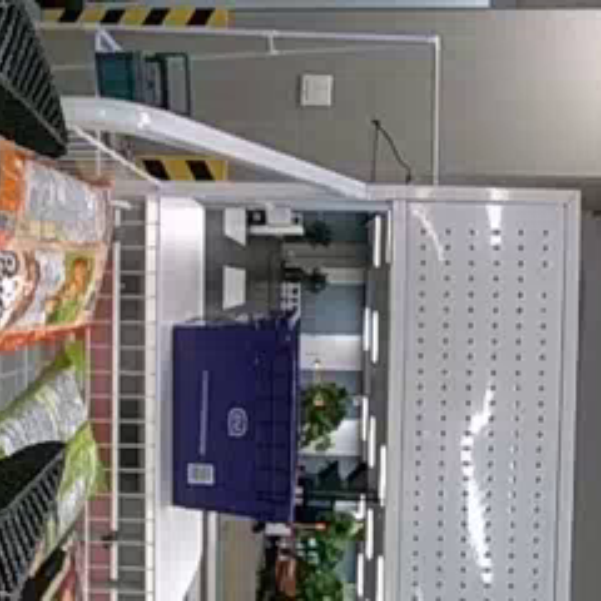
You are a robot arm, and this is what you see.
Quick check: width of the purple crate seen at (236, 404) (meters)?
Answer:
0.332
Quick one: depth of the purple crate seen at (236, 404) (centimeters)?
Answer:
142.9
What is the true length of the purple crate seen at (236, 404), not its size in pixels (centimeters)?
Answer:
50.7
